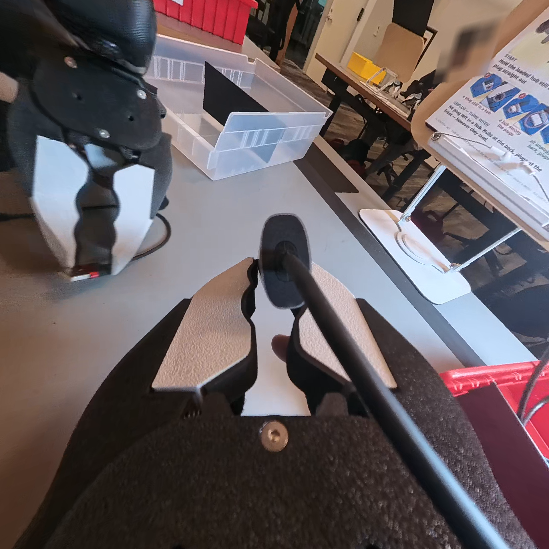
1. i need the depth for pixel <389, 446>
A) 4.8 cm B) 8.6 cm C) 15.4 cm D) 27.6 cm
A
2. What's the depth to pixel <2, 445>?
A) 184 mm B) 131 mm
B
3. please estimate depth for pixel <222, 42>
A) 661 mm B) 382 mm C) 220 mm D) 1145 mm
A
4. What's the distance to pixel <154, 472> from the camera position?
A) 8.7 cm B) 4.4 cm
B
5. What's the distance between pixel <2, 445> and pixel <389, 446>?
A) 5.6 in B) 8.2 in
B
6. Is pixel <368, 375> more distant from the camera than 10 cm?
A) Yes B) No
B
